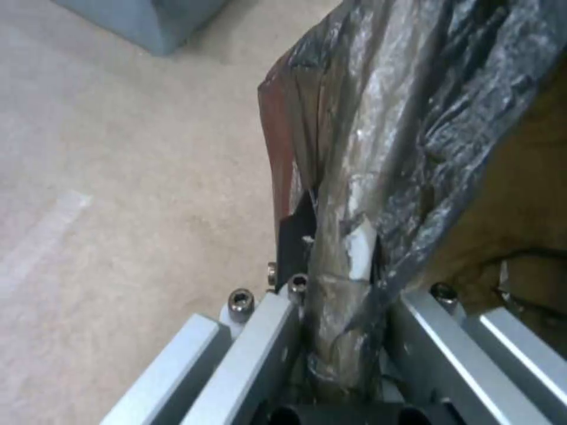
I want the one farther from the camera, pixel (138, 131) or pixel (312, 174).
Pixel (138, 131) lies farther out.
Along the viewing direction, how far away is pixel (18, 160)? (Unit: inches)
Approximately 20.5 inches.
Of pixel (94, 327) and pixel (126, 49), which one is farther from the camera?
Farther: pixel (126, 49)
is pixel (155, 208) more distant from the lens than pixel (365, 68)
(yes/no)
yes
